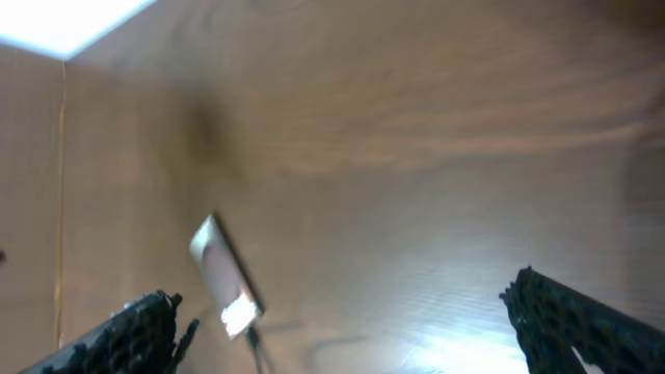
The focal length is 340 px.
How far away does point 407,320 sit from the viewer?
12.95 inches

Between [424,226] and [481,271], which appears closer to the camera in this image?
[481,271]

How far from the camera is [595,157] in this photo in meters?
0.25

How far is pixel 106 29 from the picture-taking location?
0.73 m

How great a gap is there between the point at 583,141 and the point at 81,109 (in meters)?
0.97

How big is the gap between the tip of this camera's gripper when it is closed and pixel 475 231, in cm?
23.9

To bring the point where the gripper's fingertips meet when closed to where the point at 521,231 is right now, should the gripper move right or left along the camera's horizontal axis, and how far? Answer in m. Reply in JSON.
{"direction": "right", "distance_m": 0.158}

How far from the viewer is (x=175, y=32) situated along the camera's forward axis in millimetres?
577

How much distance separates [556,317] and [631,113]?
245 mm

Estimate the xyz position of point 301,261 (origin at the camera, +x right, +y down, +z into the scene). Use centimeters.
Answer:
(-3.3, 9.1, 40.6)

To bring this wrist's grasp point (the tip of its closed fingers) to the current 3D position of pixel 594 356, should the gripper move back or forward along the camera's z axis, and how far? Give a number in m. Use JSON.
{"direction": "back", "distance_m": 0.035}

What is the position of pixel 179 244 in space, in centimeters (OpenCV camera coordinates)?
(-24.7, 9.8, 55.3)

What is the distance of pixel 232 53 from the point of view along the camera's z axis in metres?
0.49

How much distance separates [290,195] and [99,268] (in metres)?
0.57

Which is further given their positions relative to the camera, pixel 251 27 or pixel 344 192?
pixel 251 27

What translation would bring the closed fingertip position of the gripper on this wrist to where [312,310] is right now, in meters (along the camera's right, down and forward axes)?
(-0.020, 0.112, 0.301)

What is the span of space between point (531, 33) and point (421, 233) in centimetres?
19.4

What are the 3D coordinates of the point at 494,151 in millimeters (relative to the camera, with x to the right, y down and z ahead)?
(142, -29, 289)

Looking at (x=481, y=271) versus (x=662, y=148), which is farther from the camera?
(x=481, y=271)

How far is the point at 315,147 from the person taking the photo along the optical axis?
398mm

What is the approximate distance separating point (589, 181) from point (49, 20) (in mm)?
965

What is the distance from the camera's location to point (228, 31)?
49.6cm

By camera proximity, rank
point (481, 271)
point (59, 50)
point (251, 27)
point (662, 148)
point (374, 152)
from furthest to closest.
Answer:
point (59, 50), point (251, 27), point (374, 152), point (481, 271), point (662, 148)

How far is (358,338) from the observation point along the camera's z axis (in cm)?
36.0

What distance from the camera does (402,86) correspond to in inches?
13.32

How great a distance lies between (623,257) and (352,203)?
228 mm

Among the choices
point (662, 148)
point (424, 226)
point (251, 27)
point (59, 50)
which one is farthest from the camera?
point (59, 50)
